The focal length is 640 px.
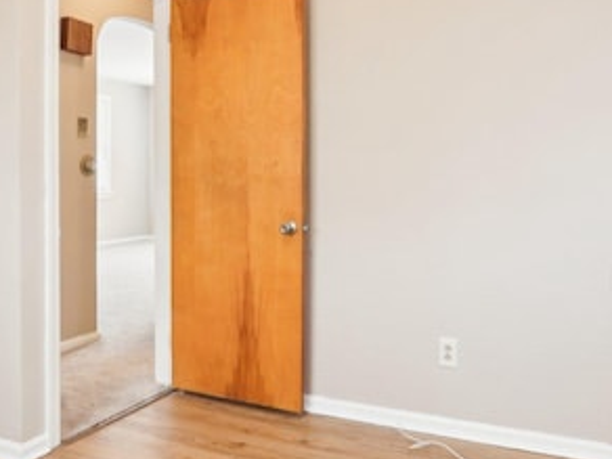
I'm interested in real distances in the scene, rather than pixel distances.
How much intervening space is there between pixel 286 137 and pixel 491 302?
1168 mm

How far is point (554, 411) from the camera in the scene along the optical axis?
105 inches

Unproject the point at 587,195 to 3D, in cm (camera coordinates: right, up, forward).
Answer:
(112, 14, 253)

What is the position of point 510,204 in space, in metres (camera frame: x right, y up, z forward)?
(0.86, 0.11, 2.67)

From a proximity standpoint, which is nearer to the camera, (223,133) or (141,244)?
(223,133)

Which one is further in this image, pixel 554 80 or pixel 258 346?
pixel 258 346

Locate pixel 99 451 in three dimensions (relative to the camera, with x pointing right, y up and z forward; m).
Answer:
(-0.84, -0.90, 2.69)

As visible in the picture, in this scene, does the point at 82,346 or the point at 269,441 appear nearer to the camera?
the point at 269,441

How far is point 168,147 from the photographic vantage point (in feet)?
10.9

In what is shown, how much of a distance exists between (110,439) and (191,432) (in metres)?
0.34

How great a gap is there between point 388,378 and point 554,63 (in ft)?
5.07

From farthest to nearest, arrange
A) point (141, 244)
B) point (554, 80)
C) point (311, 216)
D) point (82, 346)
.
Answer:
point (141, 244), point (82, 346), point (311, 216), point (554, 80)

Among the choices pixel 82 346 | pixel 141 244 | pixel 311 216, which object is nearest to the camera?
pixel 311 216

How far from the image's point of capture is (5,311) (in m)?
2.56

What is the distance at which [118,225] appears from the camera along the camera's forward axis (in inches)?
408

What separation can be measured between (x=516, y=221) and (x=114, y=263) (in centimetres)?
653

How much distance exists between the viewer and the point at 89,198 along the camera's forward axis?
4292mm

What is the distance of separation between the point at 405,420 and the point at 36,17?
2.31 metres

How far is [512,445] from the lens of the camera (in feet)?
8.96

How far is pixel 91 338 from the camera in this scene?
4378 mm

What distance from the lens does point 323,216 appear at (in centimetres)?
306

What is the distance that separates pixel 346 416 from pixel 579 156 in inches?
61.6

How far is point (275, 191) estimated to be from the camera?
301 cm
